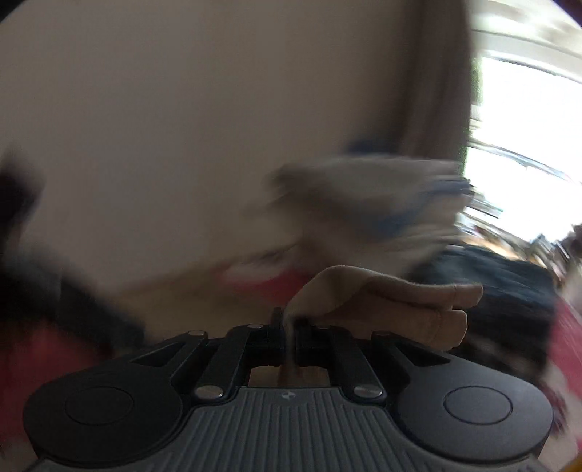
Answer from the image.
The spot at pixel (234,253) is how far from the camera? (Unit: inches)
53.5
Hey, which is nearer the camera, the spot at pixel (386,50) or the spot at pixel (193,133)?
spot at pixel (193,133)
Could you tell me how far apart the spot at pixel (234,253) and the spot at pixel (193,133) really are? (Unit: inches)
25.0
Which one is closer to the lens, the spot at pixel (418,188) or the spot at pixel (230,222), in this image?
spot at pixel (418,188)
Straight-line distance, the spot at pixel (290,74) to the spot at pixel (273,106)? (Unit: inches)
7.4
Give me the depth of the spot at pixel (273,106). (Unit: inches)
44.7
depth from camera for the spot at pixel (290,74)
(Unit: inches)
43.3
